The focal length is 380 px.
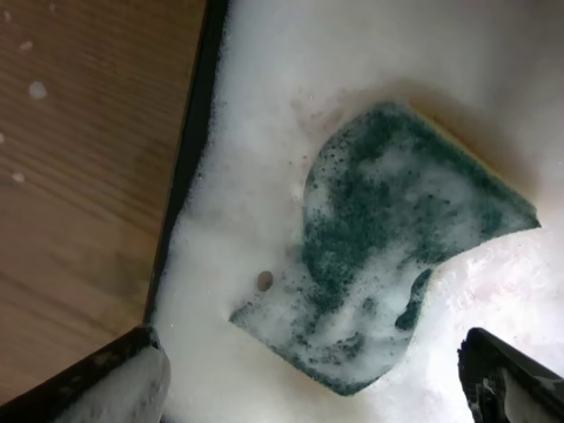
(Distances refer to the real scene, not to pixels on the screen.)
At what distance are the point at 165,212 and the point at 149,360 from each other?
117 millimetres

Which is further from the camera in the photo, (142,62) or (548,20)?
(142,62)

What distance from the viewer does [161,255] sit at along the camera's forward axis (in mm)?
215

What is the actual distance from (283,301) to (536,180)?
12.4 centimetres

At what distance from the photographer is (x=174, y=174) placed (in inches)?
7.60

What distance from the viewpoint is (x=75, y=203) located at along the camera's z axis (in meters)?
0.22

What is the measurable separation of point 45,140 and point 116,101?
0.05 m

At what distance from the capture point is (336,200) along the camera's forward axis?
0.528 feet

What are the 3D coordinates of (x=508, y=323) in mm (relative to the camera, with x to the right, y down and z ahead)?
(106, 52, 170)

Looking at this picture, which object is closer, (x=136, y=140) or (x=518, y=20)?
(x=518, y=20)

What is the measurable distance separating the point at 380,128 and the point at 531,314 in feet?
0.37

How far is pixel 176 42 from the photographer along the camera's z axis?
0.17 meters

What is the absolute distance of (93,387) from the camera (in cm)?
7.1

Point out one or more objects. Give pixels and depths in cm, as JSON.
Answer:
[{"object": "soapy green sponge", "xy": [403, 235], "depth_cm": 15.5}]

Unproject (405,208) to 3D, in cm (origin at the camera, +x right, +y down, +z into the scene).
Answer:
(5.0, -0.1, 15.1)

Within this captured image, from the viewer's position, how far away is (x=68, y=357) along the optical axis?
268 mm

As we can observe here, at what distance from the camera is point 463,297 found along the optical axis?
17.1cm
